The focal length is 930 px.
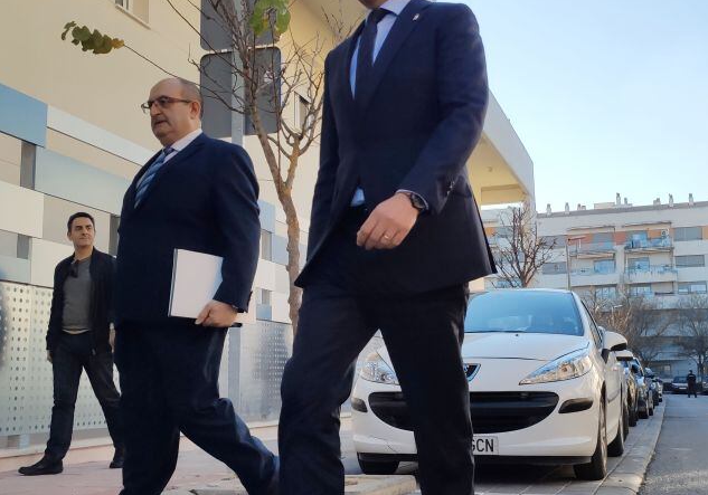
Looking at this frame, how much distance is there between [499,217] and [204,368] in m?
36.5

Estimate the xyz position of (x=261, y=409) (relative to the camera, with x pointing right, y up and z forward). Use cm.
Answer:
(-114, -200, 1153)

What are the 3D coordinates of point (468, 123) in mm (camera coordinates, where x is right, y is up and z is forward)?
(318, 345, 2565)

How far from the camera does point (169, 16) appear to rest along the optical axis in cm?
1125

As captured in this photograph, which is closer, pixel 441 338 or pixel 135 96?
pixel 441 338

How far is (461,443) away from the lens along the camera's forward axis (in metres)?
2.67

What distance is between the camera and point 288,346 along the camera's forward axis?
1228cm

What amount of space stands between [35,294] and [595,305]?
4916cm

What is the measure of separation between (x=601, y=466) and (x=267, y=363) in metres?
5.58

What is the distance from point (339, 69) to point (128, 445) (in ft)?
6.23

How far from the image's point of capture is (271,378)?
38.8 ft

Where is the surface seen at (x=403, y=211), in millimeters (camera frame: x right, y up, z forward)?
(126, 90, 2348)

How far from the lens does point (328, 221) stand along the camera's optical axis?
270 cm

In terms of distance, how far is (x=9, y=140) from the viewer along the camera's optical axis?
27.6 feet

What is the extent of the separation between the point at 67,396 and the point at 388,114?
5150mm

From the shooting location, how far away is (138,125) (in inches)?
414

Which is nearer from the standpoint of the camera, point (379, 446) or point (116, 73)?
point (379, 446)

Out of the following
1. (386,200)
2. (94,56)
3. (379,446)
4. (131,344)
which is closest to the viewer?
(386,200)

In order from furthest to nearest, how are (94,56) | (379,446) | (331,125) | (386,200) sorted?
1. (94,56)
2. (379,446)
3. (331,125)
4. (386,200)

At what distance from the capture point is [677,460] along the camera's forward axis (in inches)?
369

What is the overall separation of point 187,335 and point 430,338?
145 centimetres

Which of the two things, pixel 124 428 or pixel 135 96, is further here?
pixel 135 96

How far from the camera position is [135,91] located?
34.2ft
